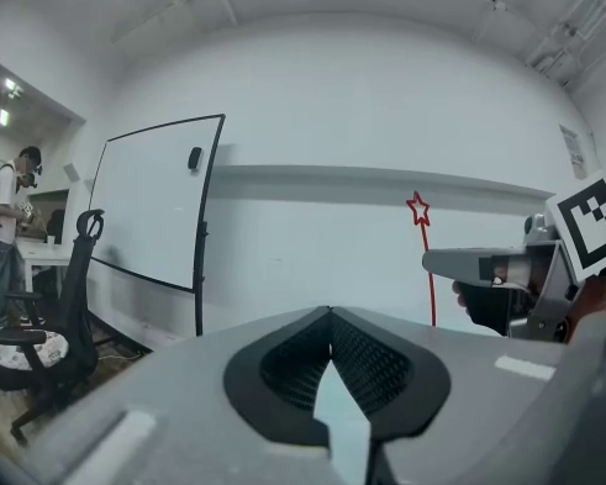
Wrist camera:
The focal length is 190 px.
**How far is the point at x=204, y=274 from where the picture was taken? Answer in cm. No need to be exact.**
116

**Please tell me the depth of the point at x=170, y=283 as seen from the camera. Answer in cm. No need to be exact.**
85

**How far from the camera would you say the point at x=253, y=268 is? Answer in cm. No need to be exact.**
111

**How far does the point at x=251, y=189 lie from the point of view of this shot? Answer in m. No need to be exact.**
1.13

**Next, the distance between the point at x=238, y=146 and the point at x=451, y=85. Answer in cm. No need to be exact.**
151

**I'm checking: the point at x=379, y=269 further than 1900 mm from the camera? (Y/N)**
N

